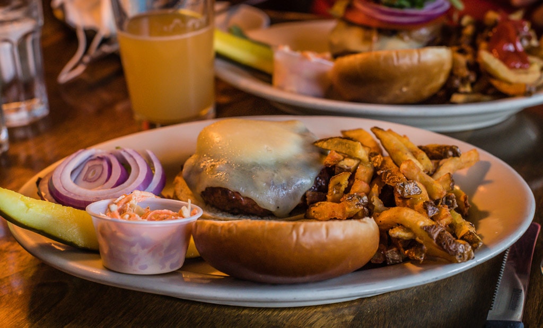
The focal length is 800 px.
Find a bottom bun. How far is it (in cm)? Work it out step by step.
Position in the image: (287, 248)
Edges: (197, 248), (376, 247)
Size in the image = √((376 - 197)² + (248 - 247)²) = 179 px
True size ≈ 9.9 cm
Distance = focal length × true size / size in the image = 800 × 9.9 / 179 = 44.2 cm
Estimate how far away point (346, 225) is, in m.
0.44
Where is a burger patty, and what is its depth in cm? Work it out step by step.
Position in the image: (251, 205)
Edges: (206, 203), (326, 189)
Size in the image = √((326 - 206)² + (203 - 189)²) = 121 px
True size ≈ 8.1 cm
Distance = focal length × true size / size in the image = 800 × 8.1 / 121 = 53.6 cm
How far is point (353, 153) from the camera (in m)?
0.52
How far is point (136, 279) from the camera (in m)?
0.45
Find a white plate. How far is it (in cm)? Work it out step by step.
Position in the image: (215, 287)
Edges: (28, 249), (534, 211)
Size in the image = √((534 - 28)² + (249 - 211)²) = 507 px
True size ≈ 29.8 cm
Distance = focal length × true size / size in the image = 800 × 29.8 / 507 = 47.0 cm
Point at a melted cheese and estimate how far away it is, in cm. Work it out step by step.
Position in the image: (255, 161)
Edges: (190, 157), (321, 167)
Size in the image = √((321 - 190)² + (167 - 157)²) = 131 px
True size ≈ 8.8 cm
Distance = focal length × true size / size in the image = 800 × 8.8 / 131 = 53.7 cm
